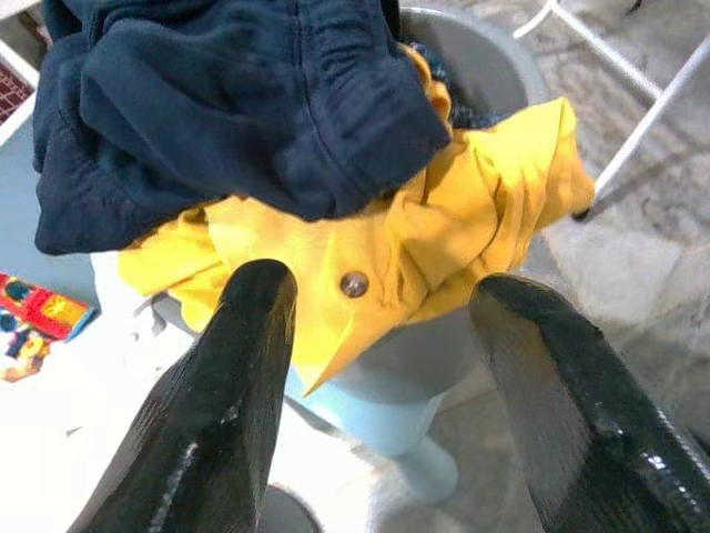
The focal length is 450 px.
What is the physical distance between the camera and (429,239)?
0.20 m

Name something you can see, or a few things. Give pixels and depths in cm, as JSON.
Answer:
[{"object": "small round button", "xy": [353, 284], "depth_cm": 20.2}]

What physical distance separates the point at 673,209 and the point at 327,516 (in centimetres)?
84.5

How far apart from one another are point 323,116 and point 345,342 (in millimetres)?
99

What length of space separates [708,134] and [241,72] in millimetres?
1070

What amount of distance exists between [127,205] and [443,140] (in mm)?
138

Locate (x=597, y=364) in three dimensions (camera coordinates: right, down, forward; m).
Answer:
(0.034, 0.014, 0.062)

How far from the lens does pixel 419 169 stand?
179mm

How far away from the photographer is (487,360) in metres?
0.10

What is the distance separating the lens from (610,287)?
0.81 metres

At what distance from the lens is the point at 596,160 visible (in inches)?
37.35

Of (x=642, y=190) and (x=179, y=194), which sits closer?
(x=179, y=194)

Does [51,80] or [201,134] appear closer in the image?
[201,134]

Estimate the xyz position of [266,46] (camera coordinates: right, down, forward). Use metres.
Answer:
(-0.039, -0.096, 0.194)

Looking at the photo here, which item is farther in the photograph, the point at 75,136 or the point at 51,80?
the point at 51,80

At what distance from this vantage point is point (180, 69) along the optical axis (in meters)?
0.17

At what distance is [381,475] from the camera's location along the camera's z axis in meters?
0.74

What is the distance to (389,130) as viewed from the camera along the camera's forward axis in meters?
0.17
